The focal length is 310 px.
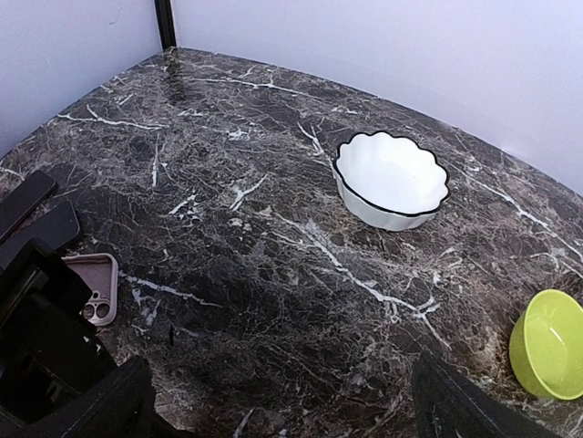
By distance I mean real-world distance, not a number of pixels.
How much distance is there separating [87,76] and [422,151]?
701mm

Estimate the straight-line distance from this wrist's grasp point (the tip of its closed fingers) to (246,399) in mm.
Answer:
164

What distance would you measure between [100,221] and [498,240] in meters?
0.492

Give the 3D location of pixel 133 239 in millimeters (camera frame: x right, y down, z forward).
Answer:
(-165, 22, 318)

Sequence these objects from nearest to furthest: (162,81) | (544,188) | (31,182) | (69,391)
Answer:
(69,391) → (31,182) → (544,188) → (162,81)

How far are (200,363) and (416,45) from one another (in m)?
0.563

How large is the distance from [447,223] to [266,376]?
27.1 cm

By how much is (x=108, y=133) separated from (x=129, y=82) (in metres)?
0.191

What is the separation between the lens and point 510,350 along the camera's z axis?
0.229m

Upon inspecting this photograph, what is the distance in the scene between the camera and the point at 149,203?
1.156 feet

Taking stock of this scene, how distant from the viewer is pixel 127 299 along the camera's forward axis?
0.901 feet

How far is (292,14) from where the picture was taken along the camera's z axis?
52.7 cm

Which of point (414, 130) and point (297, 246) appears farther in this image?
point (414, 130)

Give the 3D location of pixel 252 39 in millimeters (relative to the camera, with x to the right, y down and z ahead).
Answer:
(-67, -397, 612)

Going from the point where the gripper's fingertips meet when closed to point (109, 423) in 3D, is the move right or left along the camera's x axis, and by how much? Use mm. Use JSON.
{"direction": "left", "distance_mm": 50}

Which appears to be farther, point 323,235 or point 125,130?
point 125,130

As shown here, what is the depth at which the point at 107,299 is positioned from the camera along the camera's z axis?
268 millimetres

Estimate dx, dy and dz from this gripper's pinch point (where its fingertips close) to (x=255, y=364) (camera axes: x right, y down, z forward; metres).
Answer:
(-0.023, 0.070, 0.150)

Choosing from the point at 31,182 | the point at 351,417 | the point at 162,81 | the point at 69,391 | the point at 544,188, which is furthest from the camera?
the point at 162,81

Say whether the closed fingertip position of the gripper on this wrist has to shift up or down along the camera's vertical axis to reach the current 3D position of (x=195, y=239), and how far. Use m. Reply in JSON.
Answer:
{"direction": "up", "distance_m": 0.031}

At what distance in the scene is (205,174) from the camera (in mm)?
383

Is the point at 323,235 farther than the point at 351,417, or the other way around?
the point at 323,235

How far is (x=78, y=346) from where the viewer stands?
9.2cm

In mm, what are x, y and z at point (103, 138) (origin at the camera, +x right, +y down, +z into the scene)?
(-290, -131, 436)

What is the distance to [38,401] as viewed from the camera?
0.087m

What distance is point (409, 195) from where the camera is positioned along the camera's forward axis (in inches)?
14.06

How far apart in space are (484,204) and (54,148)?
2.221 feet
